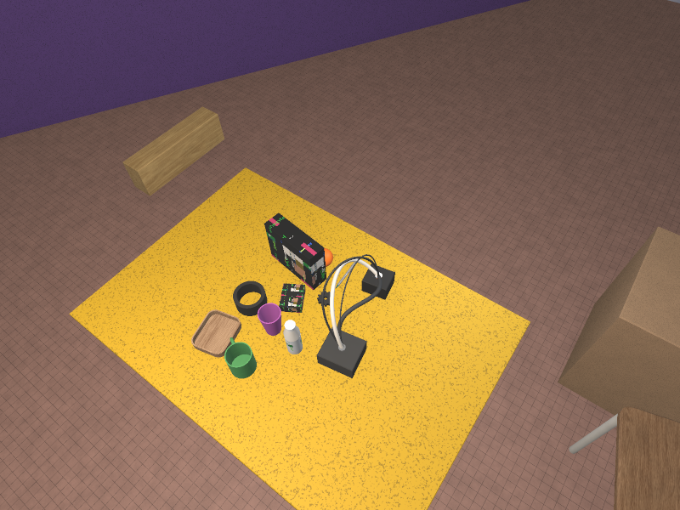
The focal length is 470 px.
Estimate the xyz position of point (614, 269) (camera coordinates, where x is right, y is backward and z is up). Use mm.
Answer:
(1386, -2358, -75)

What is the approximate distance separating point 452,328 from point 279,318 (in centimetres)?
51.9

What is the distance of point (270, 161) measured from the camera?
2.886m

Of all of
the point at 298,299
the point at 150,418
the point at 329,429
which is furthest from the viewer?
the point at 150,418

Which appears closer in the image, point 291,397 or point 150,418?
point 291,397

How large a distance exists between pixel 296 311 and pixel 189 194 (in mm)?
1587

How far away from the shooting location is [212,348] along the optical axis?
1.378 m

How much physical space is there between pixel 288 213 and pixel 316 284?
0.337 m

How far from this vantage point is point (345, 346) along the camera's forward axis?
4.295 feet

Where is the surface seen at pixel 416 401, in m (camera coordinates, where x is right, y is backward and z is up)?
(0.210, -1.273, -0.400)

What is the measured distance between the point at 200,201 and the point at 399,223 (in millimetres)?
1150

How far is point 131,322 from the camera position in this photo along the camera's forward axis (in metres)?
1.438

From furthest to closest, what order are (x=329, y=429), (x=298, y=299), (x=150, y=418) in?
(x=150, y=418), (x=298, y=299), (x=329, y=429)

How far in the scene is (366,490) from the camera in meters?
1.145

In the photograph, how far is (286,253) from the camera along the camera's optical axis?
1.462 m

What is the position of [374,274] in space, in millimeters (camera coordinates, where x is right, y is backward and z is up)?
(107, -1451, -62)

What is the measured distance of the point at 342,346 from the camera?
130.4 cm

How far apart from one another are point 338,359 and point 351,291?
265 mm

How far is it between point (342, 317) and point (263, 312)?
250mm

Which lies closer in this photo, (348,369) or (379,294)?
(348,369)

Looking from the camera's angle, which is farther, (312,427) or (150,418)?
(150,418)

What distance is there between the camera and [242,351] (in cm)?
134.6

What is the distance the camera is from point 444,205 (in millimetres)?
2642
